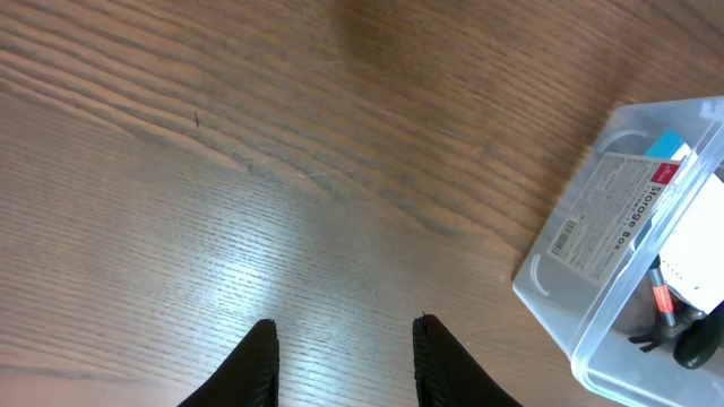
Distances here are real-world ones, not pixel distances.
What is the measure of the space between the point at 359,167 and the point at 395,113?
0.149ft

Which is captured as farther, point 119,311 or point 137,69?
point 119,311

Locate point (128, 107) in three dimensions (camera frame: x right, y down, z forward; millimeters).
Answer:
(-152, -62, 234)

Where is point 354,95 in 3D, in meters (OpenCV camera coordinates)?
(-0.007, -0.074, 0.249)

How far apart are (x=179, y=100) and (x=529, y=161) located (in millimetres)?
250

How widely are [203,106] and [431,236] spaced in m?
0.18

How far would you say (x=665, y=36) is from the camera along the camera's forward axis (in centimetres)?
26.5

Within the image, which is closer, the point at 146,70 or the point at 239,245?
the point at 146,70

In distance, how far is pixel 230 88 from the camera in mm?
238

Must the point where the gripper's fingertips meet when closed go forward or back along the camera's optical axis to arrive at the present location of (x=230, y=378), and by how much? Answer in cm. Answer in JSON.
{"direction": "back", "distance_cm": 3.0}

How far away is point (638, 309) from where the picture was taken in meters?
0.31

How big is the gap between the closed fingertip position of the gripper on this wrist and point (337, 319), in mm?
202

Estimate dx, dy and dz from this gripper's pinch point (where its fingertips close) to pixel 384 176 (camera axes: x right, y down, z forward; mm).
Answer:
(15, -54, 170)

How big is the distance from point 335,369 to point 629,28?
0.34 m

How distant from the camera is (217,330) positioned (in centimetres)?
27.9

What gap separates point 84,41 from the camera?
22.2 cm

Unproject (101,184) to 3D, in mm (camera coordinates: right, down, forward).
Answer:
(-176, -13, 243)

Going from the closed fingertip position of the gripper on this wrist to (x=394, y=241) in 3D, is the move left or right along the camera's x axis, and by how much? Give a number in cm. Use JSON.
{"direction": "right", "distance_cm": 2.3}

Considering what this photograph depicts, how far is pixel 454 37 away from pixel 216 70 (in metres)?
0.16

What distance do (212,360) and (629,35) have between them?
1.293 ft

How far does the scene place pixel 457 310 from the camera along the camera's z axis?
0.30 m

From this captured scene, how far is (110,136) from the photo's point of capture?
23.7 cm

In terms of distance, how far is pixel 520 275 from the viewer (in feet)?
0.96

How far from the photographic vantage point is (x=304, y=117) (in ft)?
0.81
